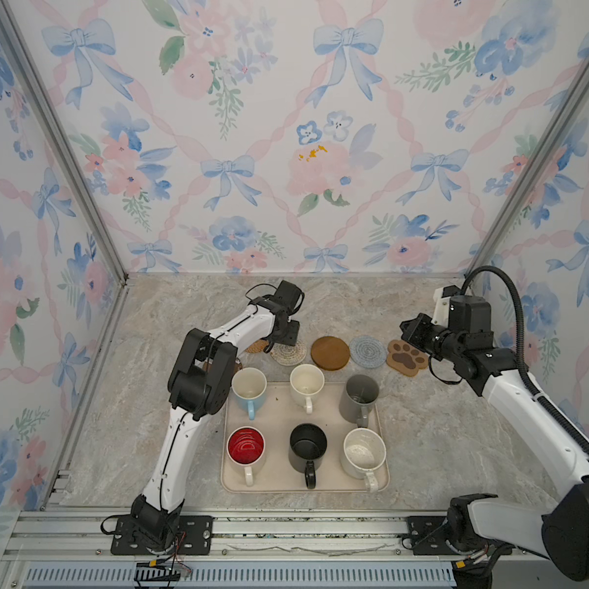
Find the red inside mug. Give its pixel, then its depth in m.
(246, 444), 0.849 m
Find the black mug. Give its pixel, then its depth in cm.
(307, 447), 86.0 cm
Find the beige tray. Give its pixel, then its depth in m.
(275, 475), 0.833 m
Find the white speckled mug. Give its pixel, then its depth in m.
(363, 451), 0.852 m
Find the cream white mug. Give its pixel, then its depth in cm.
(306, 380), 92.8 cm
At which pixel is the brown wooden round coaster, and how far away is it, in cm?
(330, 353), 104.2 cm
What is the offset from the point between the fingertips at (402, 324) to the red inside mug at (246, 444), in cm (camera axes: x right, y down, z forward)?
-35.8, 27.9, 0.9
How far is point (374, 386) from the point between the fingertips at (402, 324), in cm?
15.6
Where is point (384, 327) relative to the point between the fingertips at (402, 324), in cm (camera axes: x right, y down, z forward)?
3.7, 1.7, 26.2
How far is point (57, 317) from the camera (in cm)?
90.5
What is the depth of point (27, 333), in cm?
78.5
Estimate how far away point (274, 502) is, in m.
0.797
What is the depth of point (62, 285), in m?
0.934
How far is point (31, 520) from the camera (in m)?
0.790
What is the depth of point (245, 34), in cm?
76.0
